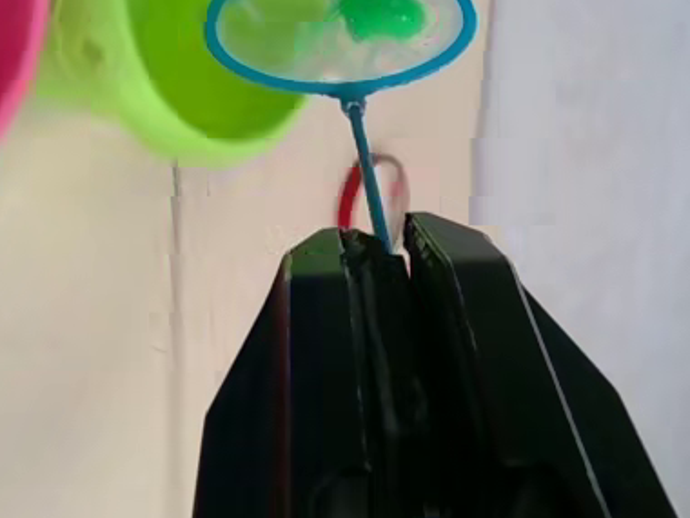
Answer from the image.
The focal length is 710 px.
the surface at (565,31) depth from viewpoint	58.8 centimeters
camera-to-surface at (391,51) distance	18.4 centimeters
est. distance the surface at (209,155) to the surface at (514,100)	46.0 centimeters
